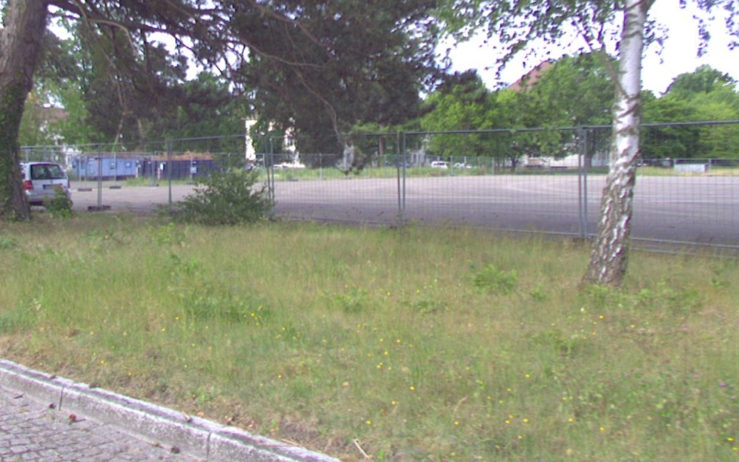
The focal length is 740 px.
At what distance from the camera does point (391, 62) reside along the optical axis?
1151cm

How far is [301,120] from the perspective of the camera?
13.4 meters

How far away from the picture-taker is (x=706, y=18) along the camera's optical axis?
7720mm

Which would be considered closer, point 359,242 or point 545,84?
point 545,84

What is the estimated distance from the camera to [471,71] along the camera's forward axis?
11.5 metres

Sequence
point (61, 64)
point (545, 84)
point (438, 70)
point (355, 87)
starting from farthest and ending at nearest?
1. point (61, 64)
2. point (355, 87)
3. point (438, 70)
4. point (545, 84)

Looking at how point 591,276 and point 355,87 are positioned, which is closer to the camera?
point 591,276

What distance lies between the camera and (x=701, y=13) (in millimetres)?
7745

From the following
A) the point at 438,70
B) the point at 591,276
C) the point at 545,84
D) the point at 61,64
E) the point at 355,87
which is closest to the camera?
the point at 591,276

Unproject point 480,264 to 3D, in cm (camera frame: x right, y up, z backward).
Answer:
(122, -34, -880)

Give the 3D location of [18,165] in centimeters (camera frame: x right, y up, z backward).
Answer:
(-634, 110, -1258)

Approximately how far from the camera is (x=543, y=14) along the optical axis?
9.00 meters

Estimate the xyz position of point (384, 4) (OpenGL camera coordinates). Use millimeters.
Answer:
(216, 3155, -10502)

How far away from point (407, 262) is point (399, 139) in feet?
20.8

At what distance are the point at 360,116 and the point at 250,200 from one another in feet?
11.8

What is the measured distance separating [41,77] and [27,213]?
4147 millimetres

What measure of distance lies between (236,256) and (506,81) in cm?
354

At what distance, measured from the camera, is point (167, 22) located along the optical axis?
2036cm

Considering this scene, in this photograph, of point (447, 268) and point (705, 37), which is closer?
point (705, 37)

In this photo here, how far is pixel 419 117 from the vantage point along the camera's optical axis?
43.8ft

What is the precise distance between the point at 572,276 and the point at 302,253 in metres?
3.00

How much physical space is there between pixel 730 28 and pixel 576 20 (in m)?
1.45

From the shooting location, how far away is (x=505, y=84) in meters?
8.15
